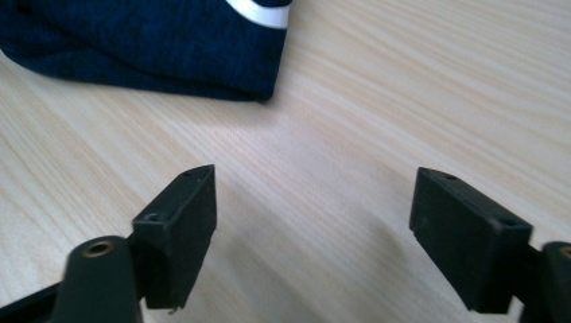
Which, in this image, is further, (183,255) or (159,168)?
(159,168)

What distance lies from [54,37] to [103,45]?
0.027 metres

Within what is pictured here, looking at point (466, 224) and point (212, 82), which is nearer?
point (466, 224)

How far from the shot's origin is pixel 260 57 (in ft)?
0.476

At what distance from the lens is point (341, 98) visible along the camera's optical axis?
151 millimetres

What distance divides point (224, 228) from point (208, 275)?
1.9 cm

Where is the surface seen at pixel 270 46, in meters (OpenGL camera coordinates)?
(-0.007, 0.057, -0.145)

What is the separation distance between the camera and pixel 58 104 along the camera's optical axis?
14.8 cm

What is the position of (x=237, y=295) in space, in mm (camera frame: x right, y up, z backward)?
(-17, -49, -107)

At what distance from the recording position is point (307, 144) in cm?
13.8

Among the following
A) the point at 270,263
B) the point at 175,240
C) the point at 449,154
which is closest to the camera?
the point at 175,240

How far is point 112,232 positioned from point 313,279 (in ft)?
0.269

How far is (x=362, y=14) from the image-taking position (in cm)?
18.5

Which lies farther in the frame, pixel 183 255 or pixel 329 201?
pixel 329 201

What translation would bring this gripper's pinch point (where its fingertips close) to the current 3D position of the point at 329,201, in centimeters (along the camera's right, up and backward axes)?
(1.0, -1.0, -1.2)

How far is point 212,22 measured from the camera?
145mm

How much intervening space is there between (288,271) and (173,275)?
2.21 inches

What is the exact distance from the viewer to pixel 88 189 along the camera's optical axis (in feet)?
0.414

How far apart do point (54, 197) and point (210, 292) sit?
80 mm

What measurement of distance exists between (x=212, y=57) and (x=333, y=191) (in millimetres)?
89

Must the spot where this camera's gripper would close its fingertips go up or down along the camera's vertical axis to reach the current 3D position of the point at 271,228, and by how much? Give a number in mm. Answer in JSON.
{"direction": "down", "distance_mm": 21}

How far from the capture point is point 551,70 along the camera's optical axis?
16.2cm

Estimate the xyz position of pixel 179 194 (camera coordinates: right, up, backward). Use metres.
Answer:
(-0.027, -0.008, -0.074)

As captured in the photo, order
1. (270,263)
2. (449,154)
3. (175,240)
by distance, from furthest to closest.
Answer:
(449,154) → (270,263) → (175,240)

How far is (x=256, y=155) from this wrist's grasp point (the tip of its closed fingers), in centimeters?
3.3

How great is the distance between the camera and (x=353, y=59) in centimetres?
16.5

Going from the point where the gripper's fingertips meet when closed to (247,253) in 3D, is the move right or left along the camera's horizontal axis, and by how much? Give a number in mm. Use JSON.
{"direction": "left", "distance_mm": 24}
